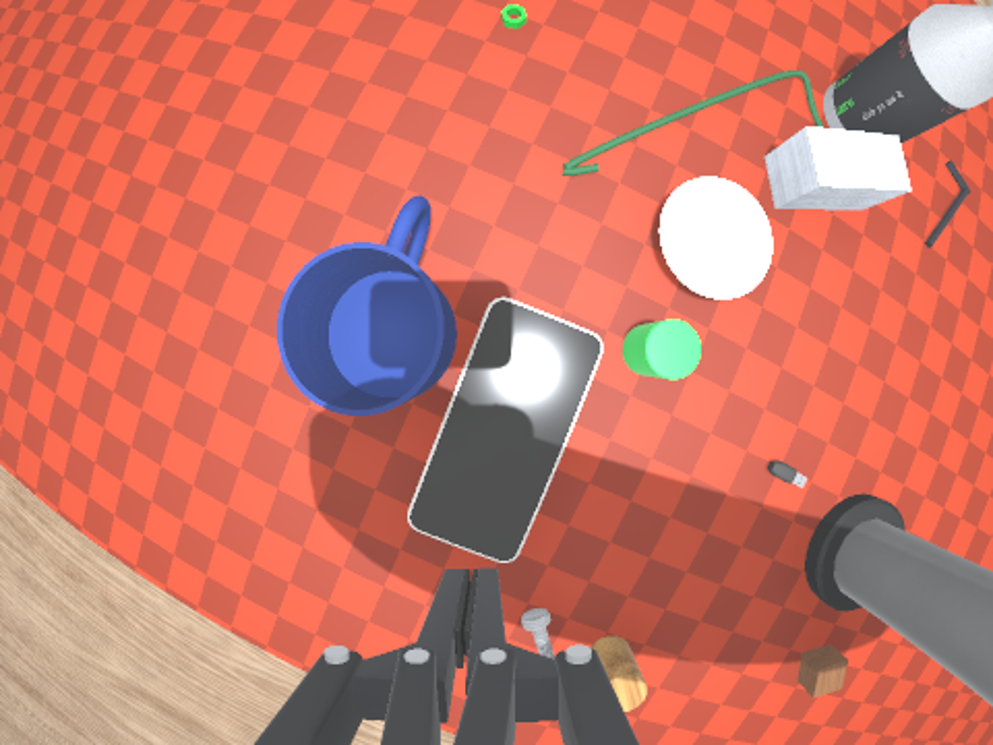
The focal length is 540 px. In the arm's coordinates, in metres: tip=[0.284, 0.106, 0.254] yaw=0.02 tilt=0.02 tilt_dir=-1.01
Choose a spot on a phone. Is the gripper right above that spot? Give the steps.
Phone: at (505, 429)
Where the gripper would land: (486, 454)
Error right in the picture ~ 0.012 m
Error up in the picture ~ 0.016 m
Picture right, in the arm's axes = (cos(yaw), sin(yaw)) = (cos(0.02), sin(0.02)) = (1.000, 0.020)
Picture up, in the arm's axes = (-sin(yaw), cos(yaw)) = (-0.020, 1.000)
Move = error right * picture right + error up * picture up = 0.012 * (1.000, 0.020) + 0.016 * (-0.020, 1.000) = (0.012, 0.016) m
Goal = tip + move = (0.284, 0.106) + (0.012, 0.016) = (0.296, 0.122) m
Distance to move = sqrt(0.012**2 + 0.016**2) = 0.02000 m
Lined up (within 0.02 m)? 0.02000 >= 0.02, so no
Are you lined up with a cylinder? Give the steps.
Cylinder: at (663, 348)
Where the gripper would land: (486, 454)
Error right in the picture ~ 0.098 m
Error up in the picture ~ 0.062 m
Picture right, in the arm's axes = (cos(yaw), sin(yaw)) = (cos(0.02), sin(0.02)) = (1.000, 0.020)
Picture up, in the arm's axes = (-sin(yaw), cos(yaw)) = (-0.020, 1.000)
Move = error right * picture right + error up * picture up = 0.098 * (1.000, 0.020) + 0.062 * (-0.020, 1.000) = (0.097, 0.064) m
Goal = tip + move = (0.284, 0.106) + (0.097, 0.064) = (0.381, 0.170) m
Distance to move = sqrt(0.097**2 + 0.064**2) = 0.116 m
Lined up (within 0.02 m)? 0.116 >= 0.02, so no
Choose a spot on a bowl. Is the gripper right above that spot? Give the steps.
Bowl: at (716, 239)
Where the gripper would land: (486, 454)
Error right in the picture ~ 0.157 m
Error up in the picture ~ 0.133 m
Picture right, in the arm's axes = (cos(yaw), sin(yaw)) = (cos(0.02), sin(0.02)) = (1.000, 0.020)
Picture up, in the arm's axes = (-sin(yaw), cos(yaw)) = (-0.020, 1.000)
Move = error right * picture right + error up * picture up = 0.157 * (1.000, 0.020) + 0.133 * (-0.020, 1.000) = (0.154, 0.136) m
Goal = tip + move = (0.284, 0.106) + (0.154, 0.136) = (0.438, 0.242) m
Distance to move = sqrt(0.154**2 + 0.136**2) = 0.205 m
Lined up (within 0.02 m)? 0.205 >= 0.02, so no
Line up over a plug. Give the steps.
Plug: at (787, 472)
Where the gripper would land: (486, 454)
Error right in the picture ~ 0.203 m
Error up in the picture ~ -0.024 m
Picture right, in the arm's axes = (cos(yaw), sin(yaw)) = (cos(0.02), sin(0.02)) = (1.000, 0.020)
Picture up, in the arm's axes = (-sin(yaw), cos(yaw)) = (-0.020, 1.000)
Move = error right * picture right + error up * picture up = 0.203 * (1.000, 0.020) + (-0.024) * (-0.020, 1.000) = (0.203, -0.020) m
Goal = tip + move = (0.284, 0.106) + (0.203, -0.020) = (0.487, 0.086) m
Distance to move = sqrt(0.203**2 + (-0.020)**2) = 0.204 m
Lined up before moving (within 0.02 m)? 0.204 >= 0.02, so no
